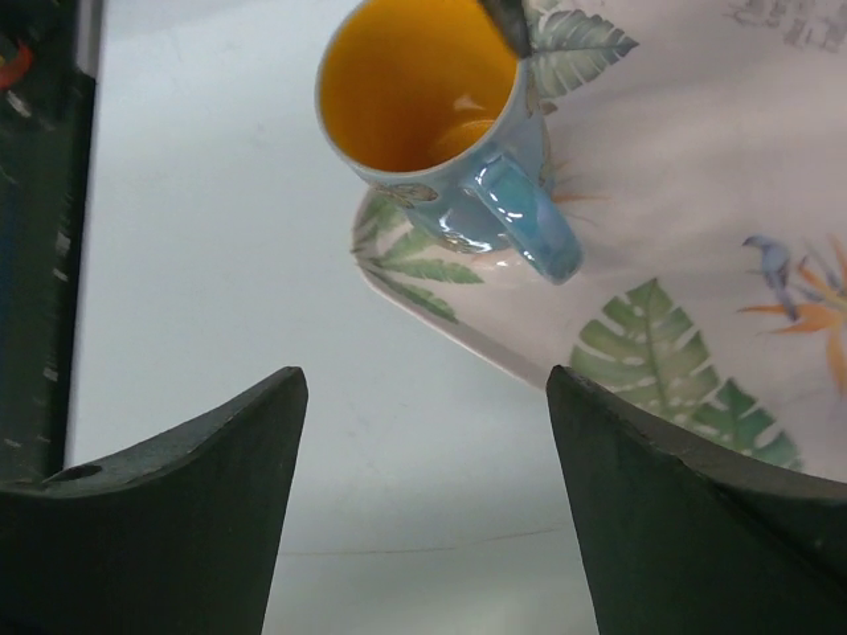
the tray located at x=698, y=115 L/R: right
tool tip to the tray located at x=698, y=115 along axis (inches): 6.8
